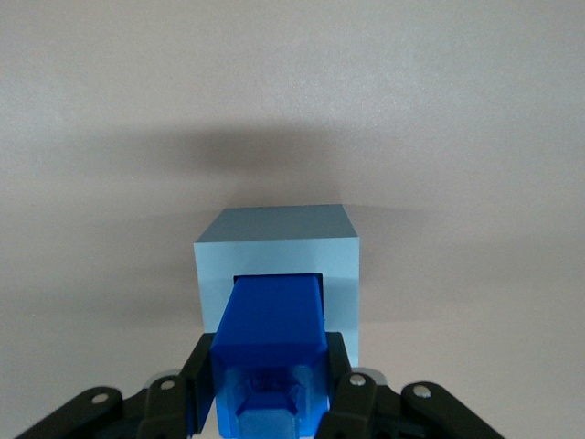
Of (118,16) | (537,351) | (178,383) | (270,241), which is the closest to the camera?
(178,383)

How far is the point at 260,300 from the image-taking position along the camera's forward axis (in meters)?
0.17

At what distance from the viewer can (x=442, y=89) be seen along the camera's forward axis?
0.799ft

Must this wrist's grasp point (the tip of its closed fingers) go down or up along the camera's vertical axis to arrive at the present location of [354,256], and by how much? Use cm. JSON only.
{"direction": "up", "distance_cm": 3.3}

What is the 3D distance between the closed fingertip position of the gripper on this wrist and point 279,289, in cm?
3.0

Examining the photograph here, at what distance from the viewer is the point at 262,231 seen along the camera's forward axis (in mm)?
207

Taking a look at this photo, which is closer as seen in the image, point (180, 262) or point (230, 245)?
point (230, 245)

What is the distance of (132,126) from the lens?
25.1 cm

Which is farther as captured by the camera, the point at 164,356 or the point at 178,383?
the point at 164,356

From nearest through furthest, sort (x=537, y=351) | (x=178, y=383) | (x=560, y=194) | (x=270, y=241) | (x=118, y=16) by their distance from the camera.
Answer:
1. (x=178, y=383)
2. (x=270, y=241)
3. (x=118, y=16)
4. (x=560, y=194)
5. (x=537, y=351)

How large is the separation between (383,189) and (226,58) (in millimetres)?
145

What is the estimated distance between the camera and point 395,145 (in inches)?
9.99

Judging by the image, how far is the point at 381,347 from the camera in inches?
11.74

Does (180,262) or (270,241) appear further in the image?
(180,262)

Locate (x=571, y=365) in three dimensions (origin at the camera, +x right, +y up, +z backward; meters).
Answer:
(0.238, -0.126, -0.303)

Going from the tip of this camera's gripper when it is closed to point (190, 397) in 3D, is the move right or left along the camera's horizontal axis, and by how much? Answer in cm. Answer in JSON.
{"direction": "left", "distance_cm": 2.4}

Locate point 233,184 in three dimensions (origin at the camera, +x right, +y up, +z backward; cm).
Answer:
(-4.7, 2.7, -26.2)

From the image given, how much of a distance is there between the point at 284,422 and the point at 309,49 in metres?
0.22

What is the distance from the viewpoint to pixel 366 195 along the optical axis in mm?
263

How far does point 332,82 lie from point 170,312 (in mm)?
220

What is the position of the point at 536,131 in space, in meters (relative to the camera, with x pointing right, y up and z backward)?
(0.172, 0.064, -0.251)

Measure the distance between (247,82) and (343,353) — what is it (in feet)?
0.63

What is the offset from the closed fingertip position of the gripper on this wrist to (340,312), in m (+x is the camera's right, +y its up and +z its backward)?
(0.035, 0.001, -0.046)

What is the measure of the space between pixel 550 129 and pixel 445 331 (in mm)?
174

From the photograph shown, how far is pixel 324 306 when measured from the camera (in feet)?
0.66

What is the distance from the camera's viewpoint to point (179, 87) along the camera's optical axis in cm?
24.4

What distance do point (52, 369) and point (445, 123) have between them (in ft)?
1.25
